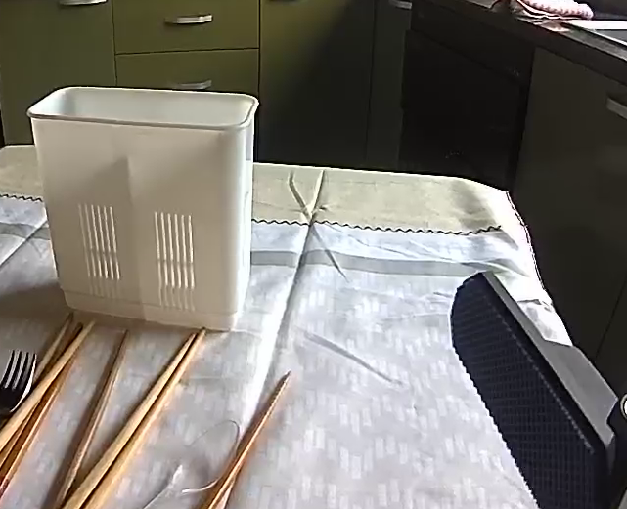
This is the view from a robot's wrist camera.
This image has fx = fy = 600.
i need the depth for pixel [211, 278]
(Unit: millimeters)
401

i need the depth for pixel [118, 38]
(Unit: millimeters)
1724

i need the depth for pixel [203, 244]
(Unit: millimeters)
386

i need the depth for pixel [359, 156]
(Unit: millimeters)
2192

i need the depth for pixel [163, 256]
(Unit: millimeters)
393

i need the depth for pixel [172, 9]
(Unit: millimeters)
1723

